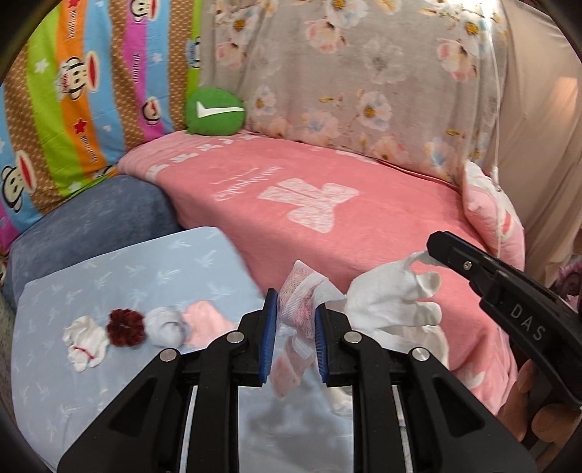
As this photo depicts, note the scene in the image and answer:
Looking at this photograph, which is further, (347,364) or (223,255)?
(223,255)

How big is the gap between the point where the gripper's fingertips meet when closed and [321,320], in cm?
4.0

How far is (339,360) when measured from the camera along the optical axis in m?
0.07

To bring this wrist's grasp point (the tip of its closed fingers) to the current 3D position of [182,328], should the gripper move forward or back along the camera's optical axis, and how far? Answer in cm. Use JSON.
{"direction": "forward", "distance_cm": 15.3}

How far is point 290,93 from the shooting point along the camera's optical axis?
92.4 centimetres

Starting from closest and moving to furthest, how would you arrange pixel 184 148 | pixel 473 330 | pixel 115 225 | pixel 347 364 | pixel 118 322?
pixel 347 364
pixel 118 322
pixel 473 330
pixel 115 225
pixel 184 148

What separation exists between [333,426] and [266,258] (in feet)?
1.31

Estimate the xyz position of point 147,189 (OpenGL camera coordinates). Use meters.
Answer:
(-0.550, 0.180, -0.680)

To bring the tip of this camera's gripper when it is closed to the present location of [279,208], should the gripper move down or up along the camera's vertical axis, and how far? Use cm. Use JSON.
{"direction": "up", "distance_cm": 10.5}

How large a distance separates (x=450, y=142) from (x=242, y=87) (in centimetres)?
109.9

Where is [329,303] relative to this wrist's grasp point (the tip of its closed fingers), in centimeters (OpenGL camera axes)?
(2.1, -0.5, -0.2)

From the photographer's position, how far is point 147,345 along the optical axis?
10.54 inches

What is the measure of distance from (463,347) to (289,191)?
615 mm

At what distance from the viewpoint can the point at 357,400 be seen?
5.2 centimetres

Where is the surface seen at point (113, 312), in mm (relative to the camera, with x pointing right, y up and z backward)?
(-309, -126, -269)

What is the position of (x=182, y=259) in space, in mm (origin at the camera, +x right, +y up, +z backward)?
(-240, -46, -430)

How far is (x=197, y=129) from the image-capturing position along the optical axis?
1046 mm

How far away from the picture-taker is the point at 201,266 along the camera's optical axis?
0.42 metres

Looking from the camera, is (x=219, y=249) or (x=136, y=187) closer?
(x=219, y=249)

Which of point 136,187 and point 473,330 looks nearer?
point 473,330

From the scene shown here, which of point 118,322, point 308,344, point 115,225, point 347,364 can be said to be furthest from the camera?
point 115,225

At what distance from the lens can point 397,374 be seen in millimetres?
63

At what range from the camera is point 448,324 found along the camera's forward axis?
1.213 ft

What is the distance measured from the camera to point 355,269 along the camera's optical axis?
1.447 feet

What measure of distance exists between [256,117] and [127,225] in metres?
0.87

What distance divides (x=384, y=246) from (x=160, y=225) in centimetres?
74.5

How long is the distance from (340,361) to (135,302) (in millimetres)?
411
